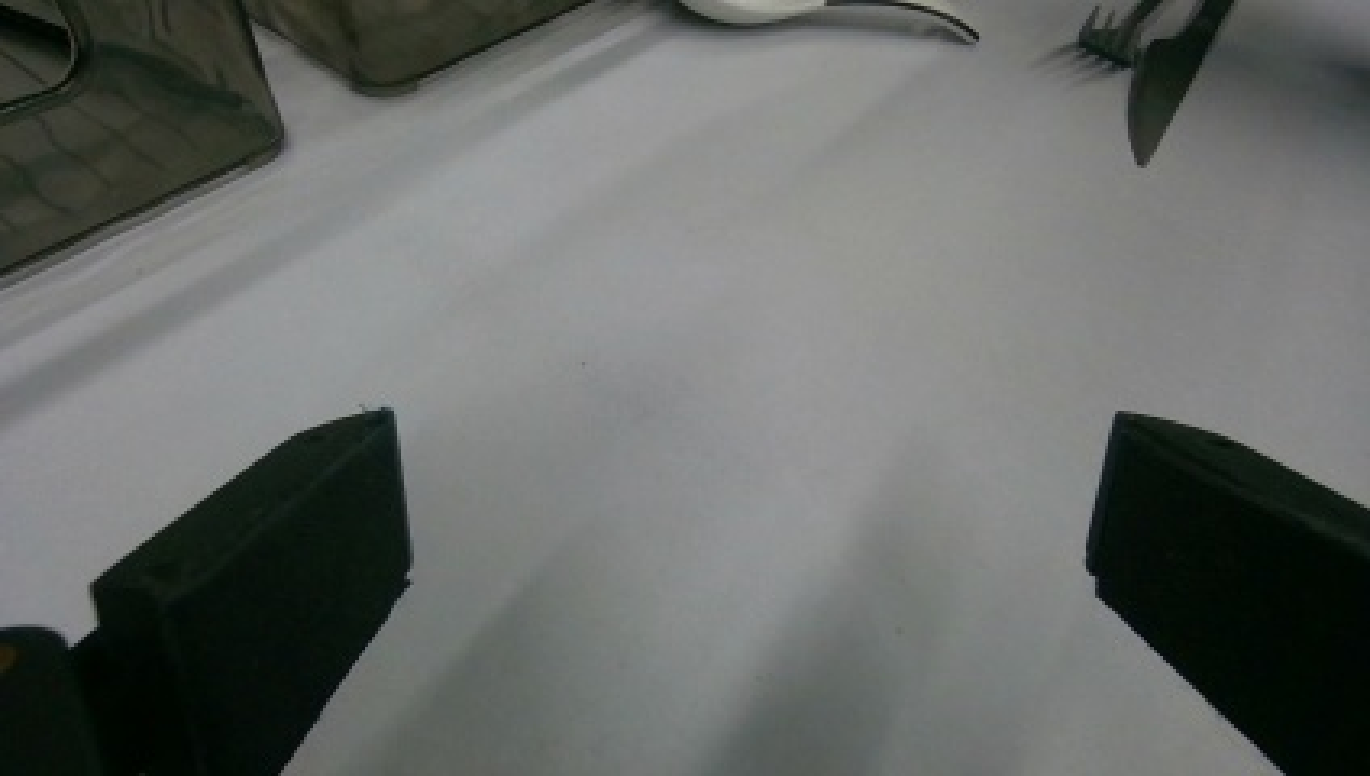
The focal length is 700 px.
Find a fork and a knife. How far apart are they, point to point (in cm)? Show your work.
Fork: at (1109, 40), depth: about 27.9 cm
Knife: at (1168, 69), depth: about 27.8 cm
Difference across the image: about 2.5 cm
Depth difference = 27.9 - 27.8 = 0.1 cm
Straight-line distance = sqrt(difference across the image^2 + depth difference^2) = sqrt(2.5^2 + 0.1^2) = 2.5 cm
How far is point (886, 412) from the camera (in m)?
0.16
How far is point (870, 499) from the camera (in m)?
0.14
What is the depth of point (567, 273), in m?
0.17
